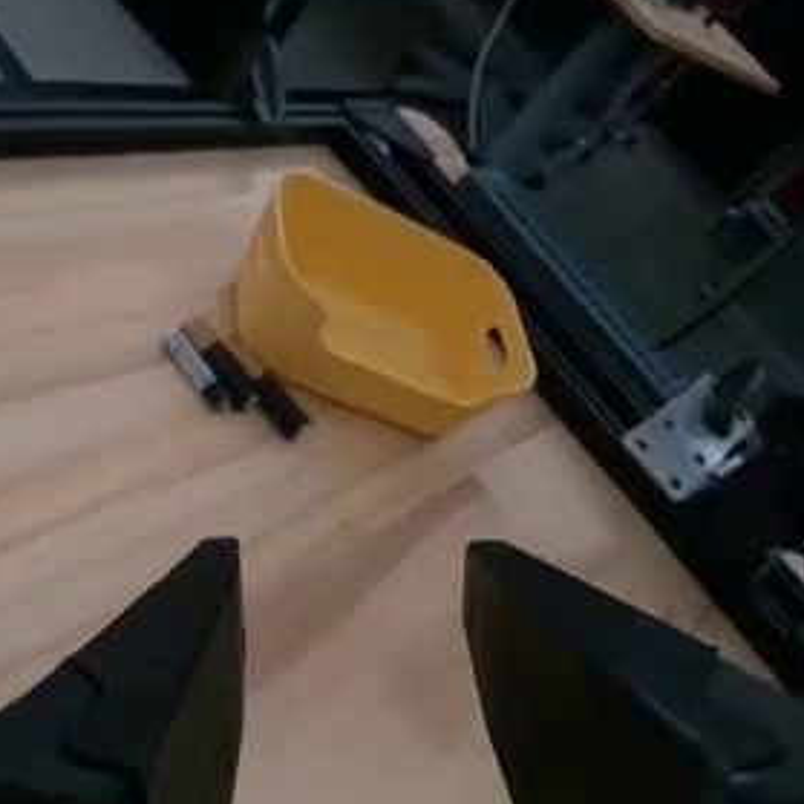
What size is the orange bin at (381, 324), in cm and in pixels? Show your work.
Physical size ≈ 15.8 cm
Edge pixels: (249, 254), (531, 380)
Apparent size = √((531 − 249)² + (380 − 254)²) = 309 px
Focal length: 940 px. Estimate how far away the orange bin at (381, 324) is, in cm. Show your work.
Distance = focal length × physical size ÷ apparent size = 940 × 15.8 ÷ 309 = 48.1 cm
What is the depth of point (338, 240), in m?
0.51
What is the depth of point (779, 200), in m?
3.61
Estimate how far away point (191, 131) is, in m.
0.54
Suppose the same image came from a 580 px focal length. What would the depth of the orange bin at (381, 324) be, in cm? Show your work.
Distance = focal length × physical size ÷ apparent size = 580 × 15.8 ÷ 309 = 29.7 cm
